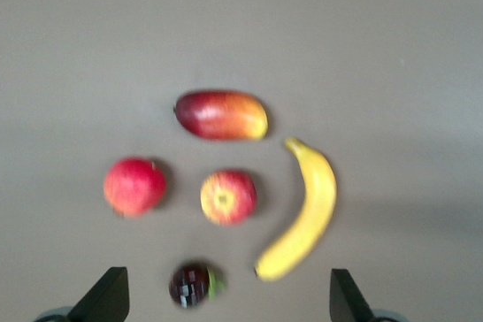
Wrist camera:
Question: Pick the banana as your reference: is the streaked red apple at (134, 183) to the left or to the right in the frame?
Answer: left

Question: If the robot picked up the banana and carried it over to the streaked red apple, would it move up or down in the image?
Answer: up

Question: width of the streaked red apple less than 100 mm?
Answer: yes

